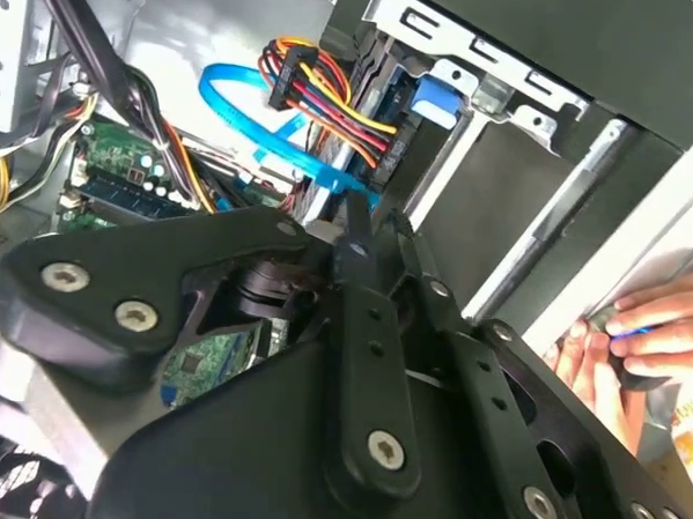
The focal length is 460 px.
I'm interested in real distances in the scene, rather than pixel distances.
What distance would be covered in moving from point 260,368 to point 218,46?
0.277 m

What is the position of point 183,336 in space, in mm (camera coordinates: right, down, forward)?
(-33, 16, 92)

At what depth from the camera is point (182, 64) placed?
299mm

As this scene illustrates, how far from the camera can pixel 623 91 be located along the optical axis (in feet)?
0.488

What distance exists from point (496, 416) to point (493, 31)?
116 millimetres

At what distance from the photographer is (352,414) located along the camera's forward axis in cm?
6.6

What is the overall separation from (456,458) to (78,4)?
7.97 inches

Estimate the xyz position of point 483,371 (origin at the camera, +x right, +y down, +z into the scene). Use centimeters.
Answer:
(2.6, 2.2, 8.9)

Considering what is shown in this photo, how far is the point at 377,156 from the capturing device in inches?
6.74

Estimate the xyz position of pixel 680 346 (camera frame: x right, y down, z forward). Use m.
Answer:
(0.260, 0.068, 0.358)

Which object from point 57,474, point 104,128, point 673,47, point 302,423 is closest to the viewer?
point 302,423

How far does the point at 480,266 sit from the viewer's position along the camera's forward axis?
0.764ft

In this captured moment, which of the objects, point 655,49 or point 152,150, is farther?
point 152,150

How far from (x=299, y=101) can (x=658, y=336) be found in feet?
1.155

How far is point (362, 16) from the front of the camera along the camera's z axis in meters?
0.139

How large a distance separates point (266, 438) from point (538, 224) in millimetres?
149

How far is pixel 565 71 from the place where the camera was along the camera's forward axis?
5.72 inches

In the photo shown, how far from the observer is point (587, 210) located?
0.169 metres

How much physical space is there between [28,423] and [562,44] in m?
0.166

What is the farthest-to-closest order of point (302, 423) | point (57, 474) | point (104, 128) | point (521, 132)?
1. point (57, 474)
2. point (104, 128)
3. point (521, 132)
4. point (302, 423)

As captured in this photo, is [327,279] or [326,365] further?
[327,279]

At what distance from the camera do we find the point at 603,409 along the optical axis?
0.395 meters

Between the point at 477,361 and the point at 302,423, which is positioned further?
the point at 477,361
